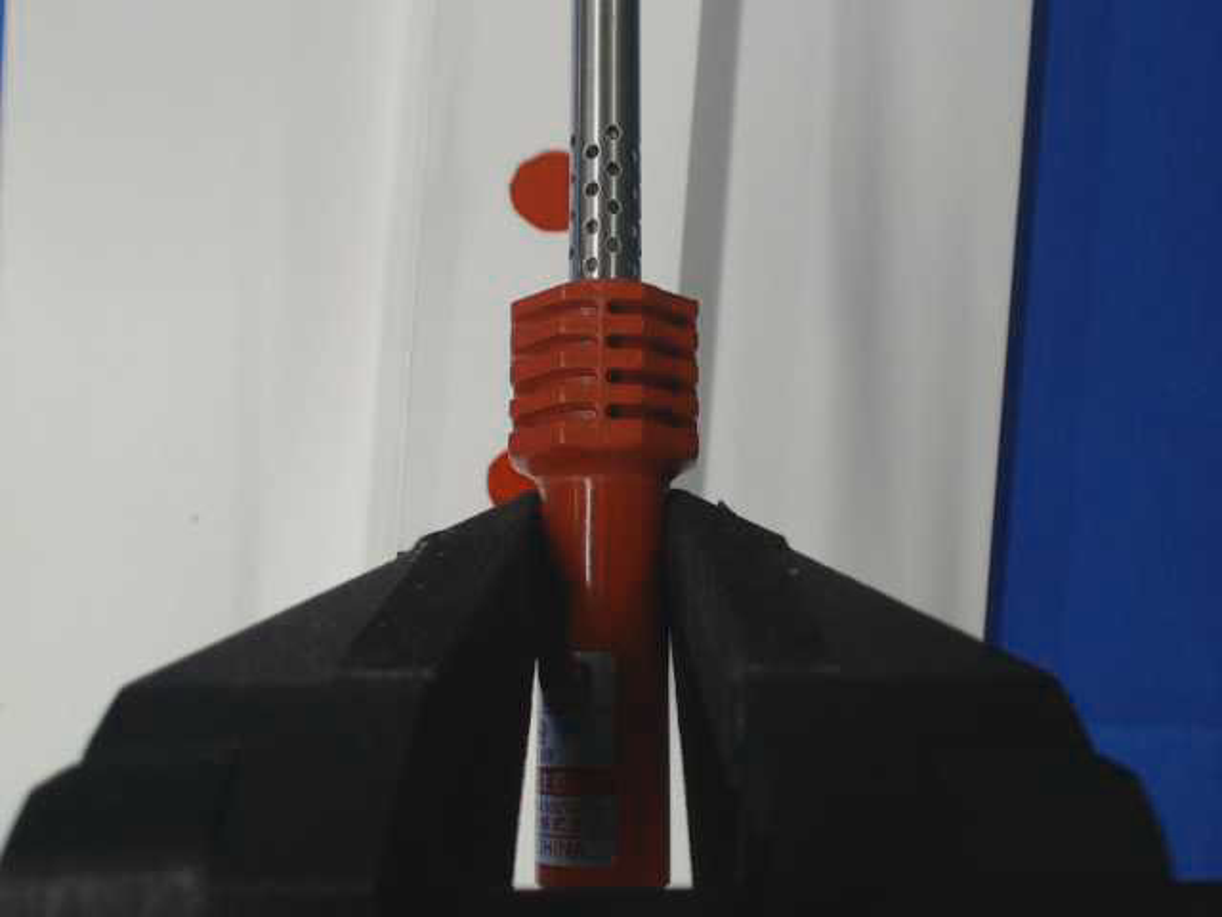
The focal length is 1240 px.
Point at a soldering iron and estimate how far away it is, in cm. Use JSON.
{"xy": [602, 480], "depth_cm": 15.0}
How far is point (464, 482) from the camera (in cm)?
26.2
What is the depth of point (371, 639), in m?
0.092
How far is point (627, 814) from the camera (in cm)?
14.6
